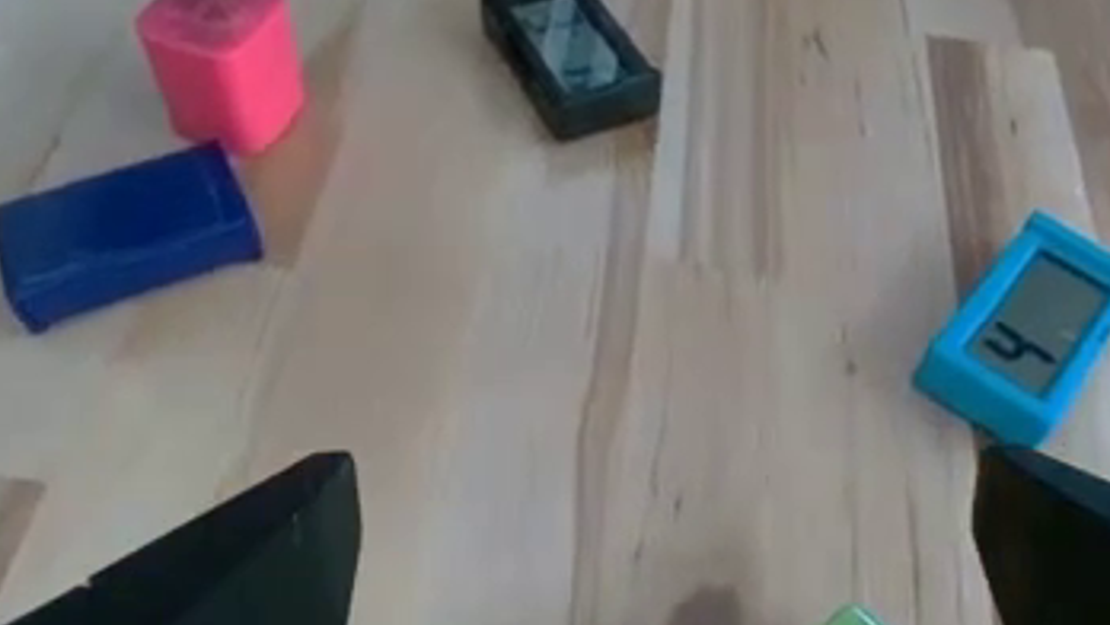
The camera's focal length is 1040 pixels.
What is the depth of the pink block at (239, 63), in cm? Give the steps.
Physical size ~ 4.8 cm
Edge pixels: (137, 30), (301, 84)
Apparent size = sqrt((301 - 137)**2 + (84 - 30)**2) = 173 px
Depth = focal length * physical size / apparent size = 1040 * 4.8 / 173 = 28.9 cm
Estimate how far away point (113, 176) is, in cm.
27.9
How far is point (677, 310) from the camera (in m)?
0.283
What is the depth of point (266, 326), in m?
0.273
